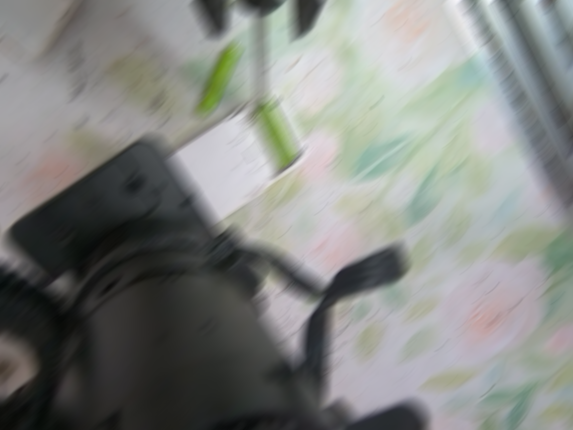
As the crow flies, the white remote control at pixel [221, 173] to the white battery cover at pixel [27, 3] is 149 millimeters.
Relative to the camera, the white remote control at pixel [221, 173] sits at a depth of 216 millimeters.
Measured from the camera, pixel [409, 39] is 222 millimeters away.
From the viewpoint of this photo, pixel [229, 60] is 200 millimeters away.
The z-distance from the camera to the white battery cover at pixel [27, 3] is 173 millimeters.
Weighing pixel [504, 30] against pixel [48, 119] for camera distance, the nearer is pixel [48, 119].
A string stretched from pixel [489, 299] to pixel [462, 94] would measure 189 millimeters.
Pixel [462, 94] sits 244 millimeters from the camera.
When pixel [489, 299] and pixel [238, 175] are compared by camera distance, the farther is pixel [489, 299].
